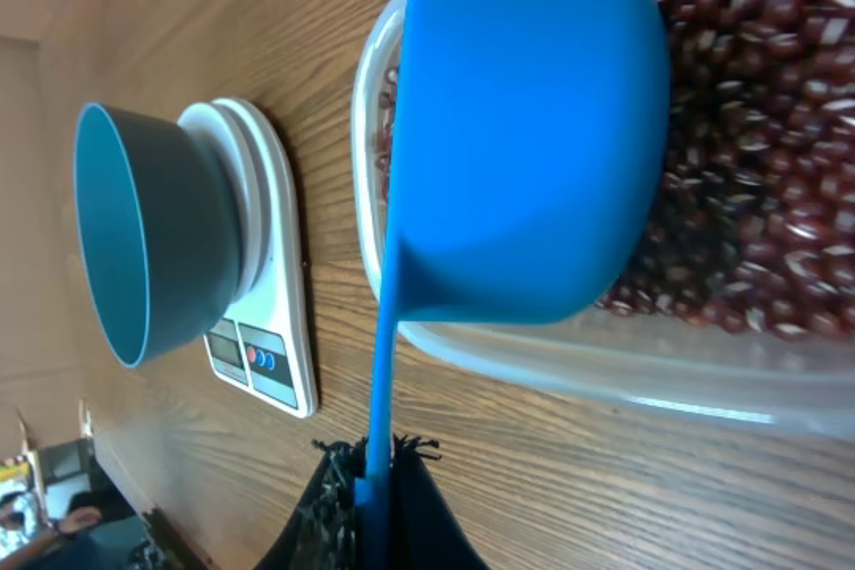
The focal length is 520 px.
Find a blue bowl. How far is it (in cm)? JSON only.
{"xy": [154, 190], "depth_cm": 26.9}
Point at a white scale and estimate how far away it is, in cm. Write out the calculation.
Location: (258, 339)
Endpoints: (230, 99), (265, 399)
Span in pixels = √((265 − 230)² + (399 − 99)²) = 302 px
Actual span ≈ 21.5 cm
Distance from the camera = focal length × actual span / span in pixels = 520 × 21.5 / 302 = 37.0 cm
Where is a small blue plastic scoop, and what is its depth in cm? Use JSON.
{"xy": [534, 108], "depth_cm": 9.6}
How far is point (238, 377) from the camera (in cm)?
41.8
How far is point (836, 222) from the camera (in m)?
0.111
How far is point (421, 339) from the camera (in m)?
0.165
